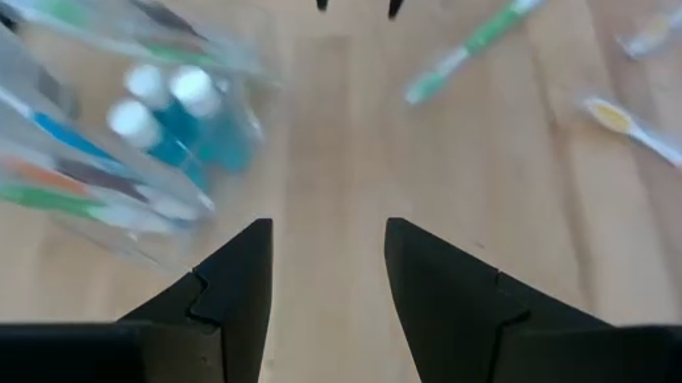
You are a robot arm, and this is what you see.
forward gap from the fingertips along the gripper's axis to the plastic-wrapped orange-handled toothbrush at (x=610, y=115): 7.3 inches
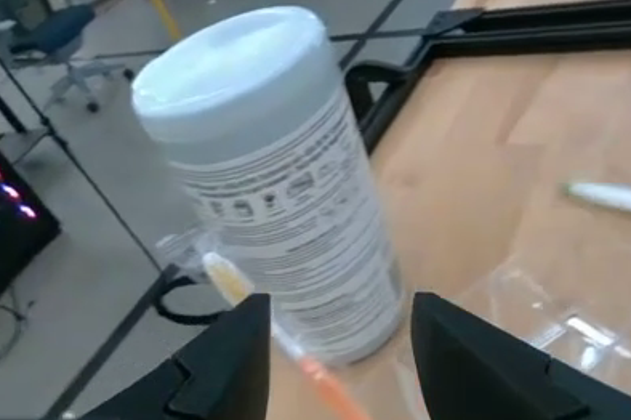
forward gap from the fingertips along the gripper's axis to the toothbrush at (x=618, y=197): 10.2 inches
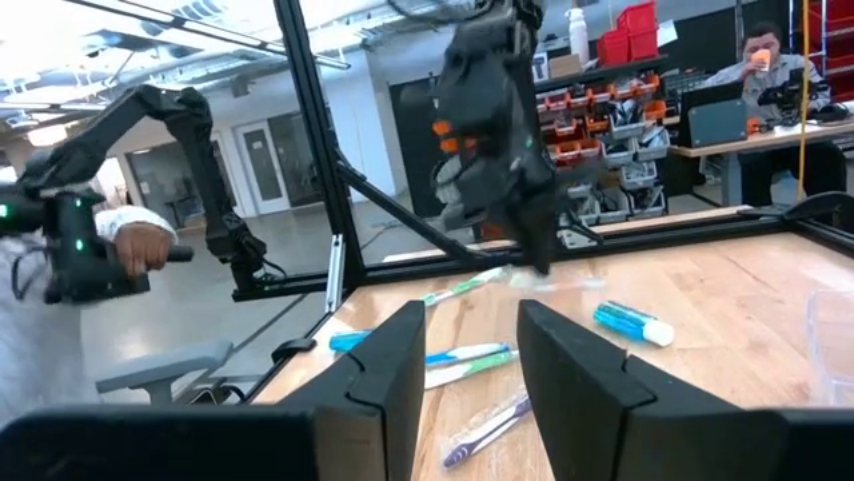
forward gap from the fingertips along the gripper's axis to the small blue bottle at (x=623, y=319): 12.7 inches
